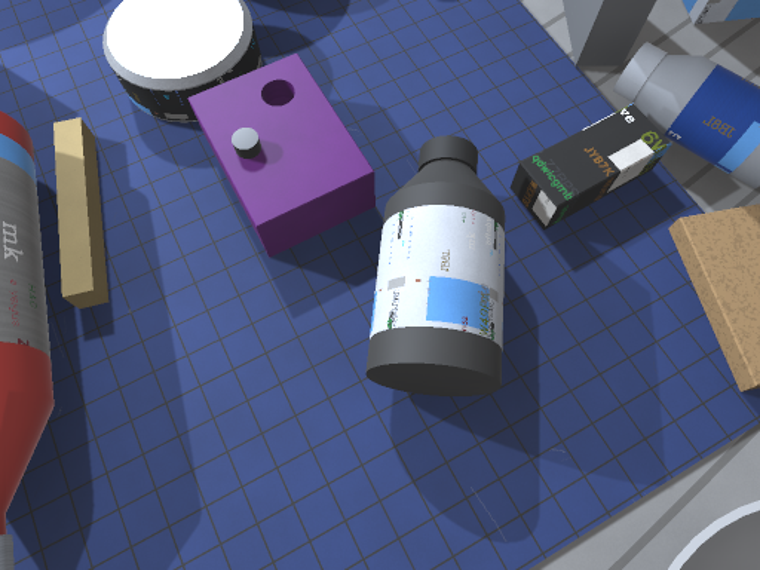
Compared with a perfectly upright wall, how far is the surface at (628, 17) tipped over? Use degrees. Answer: about 0°
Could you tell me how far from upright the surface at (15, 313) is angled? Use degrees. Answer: about 22°
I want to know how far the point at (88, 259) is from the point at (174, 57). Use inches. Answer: about 4.7 inches
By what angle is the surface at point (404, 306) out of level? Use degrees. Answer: about 32°
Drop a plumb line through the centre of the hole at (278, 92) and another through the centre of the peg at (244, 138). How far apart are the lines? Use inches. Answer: about 1.5 inches
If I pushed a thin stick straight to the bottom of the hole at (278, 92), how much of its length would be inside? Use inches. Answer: about 0.5 inches
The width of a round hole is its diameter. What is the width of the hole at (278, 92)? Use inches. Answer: about 0.7 inches
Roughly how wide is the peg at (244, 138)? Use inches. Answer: about 0.5 inches
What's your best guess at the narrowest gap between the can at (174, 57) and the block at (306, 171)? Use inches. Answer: about 0.3 inches
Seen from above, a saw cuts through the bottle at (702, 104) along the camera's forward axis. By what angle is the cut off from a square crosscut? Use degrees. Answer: about 40°
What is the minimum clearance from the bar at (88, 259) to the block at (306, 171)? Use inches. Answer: about 2.5 inches
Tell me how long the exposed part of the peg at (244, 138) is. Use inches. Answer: about 0.3 inches
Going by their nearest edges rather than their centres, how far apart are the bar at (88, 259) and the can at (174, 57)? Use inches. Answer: about 1.2 inches
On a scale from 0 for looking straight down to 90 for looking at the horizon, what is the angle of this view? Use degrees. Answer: about 23°
